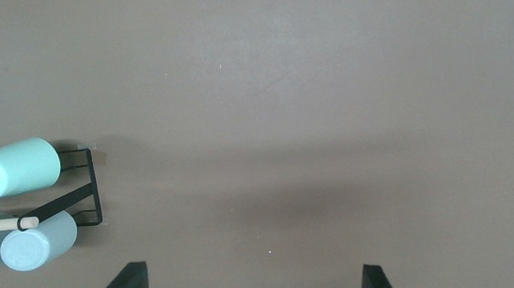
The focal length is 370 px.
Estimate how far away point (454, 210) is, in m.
0.62
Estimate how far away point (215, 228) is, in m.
0.62
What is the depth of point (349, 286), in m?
0.64
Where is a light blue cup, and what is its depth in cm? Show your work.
Location: (26, 166)
Edges: (12, 145), (22, 192)
Span in the image = sqrt((22 - 12)^2 + (192 - 145)^2) = 48 px
True span: about 6.5 cm
Distance = focal length * true span / span in the image = 370 * 6.5 / 48 = 50.1 cm
